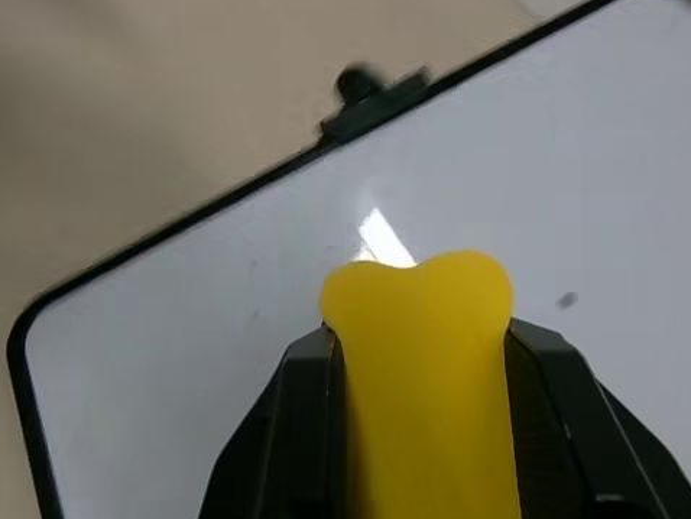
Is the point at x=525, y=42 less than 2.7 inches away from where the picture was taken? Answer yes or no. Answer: no
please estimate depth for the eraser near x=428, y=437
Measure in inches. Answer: 3.4 inches
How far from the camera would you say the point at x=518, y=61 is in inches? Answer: 6.3 inches
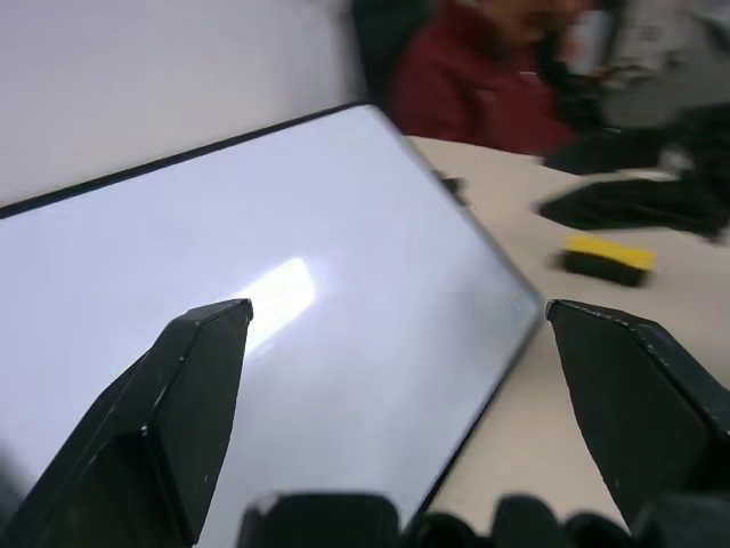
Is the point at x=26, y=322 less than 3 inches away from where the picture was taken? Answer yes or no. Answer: no
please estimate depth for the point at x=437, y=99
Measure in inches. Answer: 36.0 inches
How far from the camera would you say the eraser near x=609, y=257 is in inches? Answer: 14.3 inches
